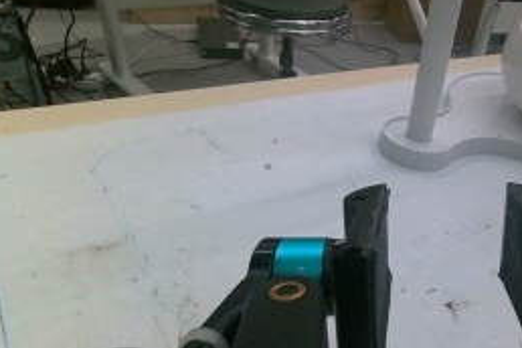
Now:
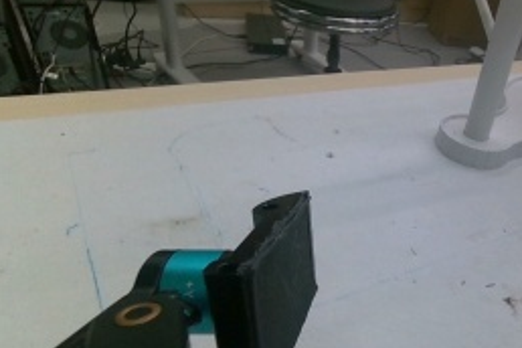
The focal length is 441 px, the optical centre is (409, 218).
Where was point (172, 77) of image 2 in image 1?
[121, 87]
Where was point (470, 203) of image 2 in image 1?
[412, 207]
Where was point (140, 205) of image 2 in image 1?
[57, 233]
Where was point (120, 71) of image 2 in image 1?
[63, 83]
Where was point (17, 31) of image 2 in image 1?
out of view
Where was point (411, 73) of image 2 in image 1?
[355, 76]
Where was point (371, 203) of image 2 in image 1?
[309, 214]
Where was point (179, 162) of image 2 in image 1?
[102, 184]
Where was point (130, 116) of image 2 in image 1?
[49, 136]
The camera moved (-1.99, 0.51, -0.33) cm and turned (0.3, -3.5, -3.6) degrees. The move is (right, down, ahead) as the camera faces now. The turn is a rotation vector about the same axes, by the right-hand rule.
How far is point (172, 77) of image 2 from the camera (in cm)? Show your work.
In image 1: (121, 87)
Lens distortion: small
With the camera's turn undone = (121, 87) rotated by (-0.3, 3.5, 3.6) degrees = (167, 78)
Disparity in x = 167 - 172 = -5 px, too small to triangulate
Depth ≈ 154.7 cm
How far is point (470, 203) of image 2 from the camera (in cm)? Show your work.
In image 1: (412, 207)
Lens distortion: small
With the camera's turn undone = (412, 207) rotated by (-0.3, 3.5, 3.6) degrees = (440, 210)
Disparity in x = 440 - 470 = -30 px
Pixels from centre = 440 - 409 = 31 px
Depth = (focal length * move right - pixels from centre * move ahead) / disparity = (441 * (-1.99) - 31 * (-0.33)) / (-30) = (-877.59 - (-10.23)) / (-30) = -867.36 / (-30) = 28.9 cm
